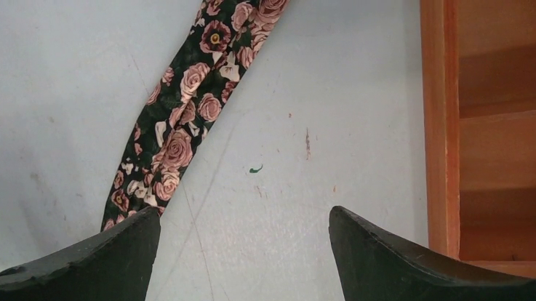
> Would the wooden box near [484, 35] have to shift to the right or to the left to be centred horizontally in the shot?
left
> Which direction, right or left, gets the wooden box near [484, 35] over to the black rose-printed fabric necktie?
left
